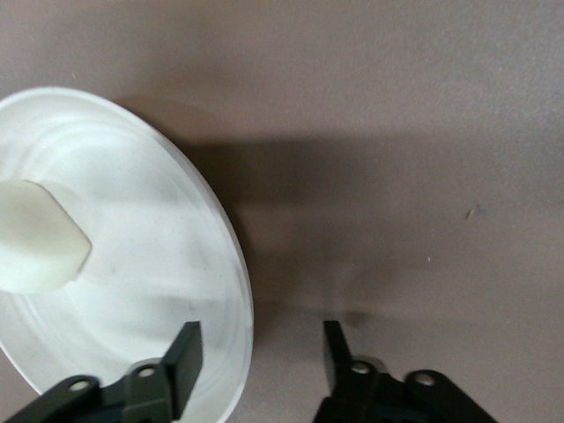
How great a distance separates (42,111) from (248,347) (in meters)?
0.14

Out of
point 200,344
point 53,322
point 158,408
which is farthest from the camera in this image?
point 53,322

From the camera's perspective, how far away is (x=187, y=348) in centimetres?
13.5

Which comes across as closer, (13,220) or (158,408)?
(158,408)

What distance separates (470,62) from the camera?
4.58 inches

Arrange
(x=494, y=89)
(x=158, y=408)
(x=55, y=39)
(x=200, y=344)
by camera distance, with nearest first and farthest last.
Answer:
1. (x=158, y=408)
2. (x=494, y=89)
3. (x=200, y=344)
4. (x=55, y=39)

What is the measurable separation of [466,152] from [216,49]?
11.1cm

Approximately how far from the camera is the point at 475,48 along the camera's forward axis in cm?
11.5

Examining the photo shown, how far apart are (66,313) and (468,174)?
0.736 ft

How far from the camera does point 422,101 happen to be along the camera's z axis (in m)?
0.12

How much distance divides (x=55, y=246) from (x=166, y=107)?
0.09 m

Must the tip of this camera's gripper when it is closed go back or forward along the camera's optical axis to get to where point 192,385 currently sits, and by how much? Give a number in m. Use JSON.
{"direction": "back", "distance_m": 0.022}

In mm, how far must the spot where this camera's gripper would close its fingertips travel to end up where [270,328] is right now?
9

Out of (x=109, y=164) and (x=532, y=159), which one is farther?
(x=109, y=164)

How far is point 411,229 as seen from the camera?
0.14 metres

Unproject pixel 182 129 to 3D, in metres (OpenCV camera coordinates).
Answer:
(-0.048, -0.040, 0.163)

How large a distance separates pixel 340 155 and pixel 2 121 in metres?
0.15

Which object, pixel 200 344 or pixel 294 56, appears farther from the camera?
pixel 200 344

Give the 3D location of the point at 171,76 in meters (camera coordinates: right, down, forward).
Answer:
(-0.053, -0.064, 0.159)

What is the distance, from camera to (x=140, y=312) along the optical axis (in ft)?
0.60

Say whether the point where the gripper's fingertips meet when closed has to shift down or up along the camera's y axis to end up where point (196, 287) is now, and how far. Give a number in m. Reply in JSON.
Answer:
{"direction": "up", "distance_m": 0.023}

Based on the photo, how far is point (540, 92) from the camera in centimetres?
11.2

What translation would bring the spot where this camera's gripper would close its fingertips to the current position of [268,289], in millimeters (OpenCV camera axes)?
(3, -22, 3)

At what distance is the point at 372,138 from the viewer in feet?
0.44

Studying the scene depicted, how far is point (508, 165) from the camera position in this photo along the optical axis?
0.393ft

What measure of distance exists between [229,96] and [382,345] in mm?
131

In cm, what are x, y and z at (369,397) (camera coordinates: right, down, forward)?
(2.5, 5.3, 9.7)
